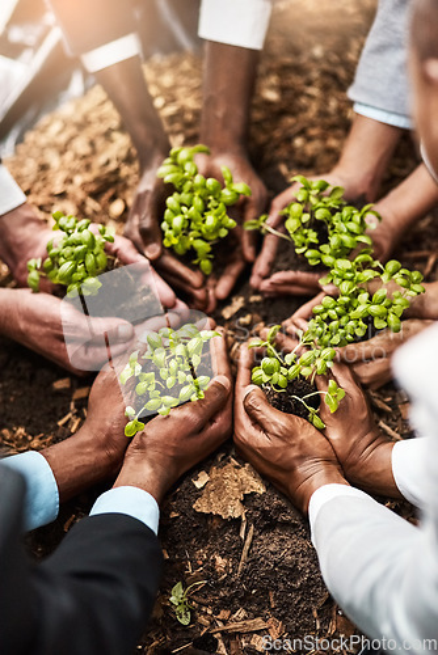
Estimate the camera's range to the blue striped shirt cuff at x=130, y=505. (in centimeters) Leave out the unit.
=> 88.8
